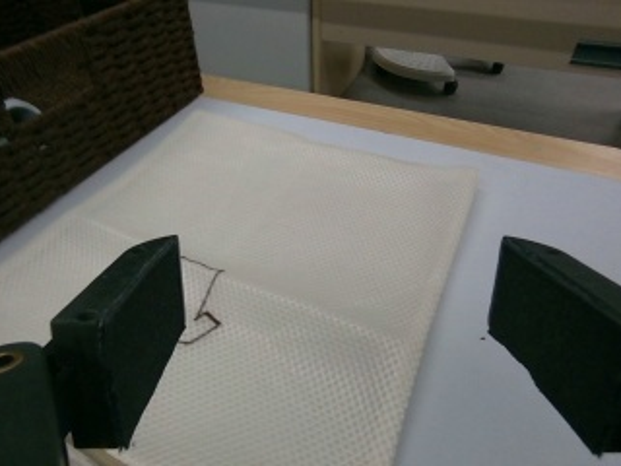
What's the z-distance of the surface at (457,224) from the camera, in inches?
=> 12 inches or so.
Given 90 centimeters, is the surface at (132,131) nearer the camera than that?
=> yes
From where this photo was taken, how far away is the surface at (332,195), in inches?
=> Around 13 inches.
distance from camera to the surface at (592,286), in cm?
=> The surface at (592,286) sits about 7 centimeters away.
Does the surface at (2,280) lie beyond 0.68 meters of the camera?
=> no
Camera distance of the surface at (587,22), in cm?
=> Maybe 113 centimeters.
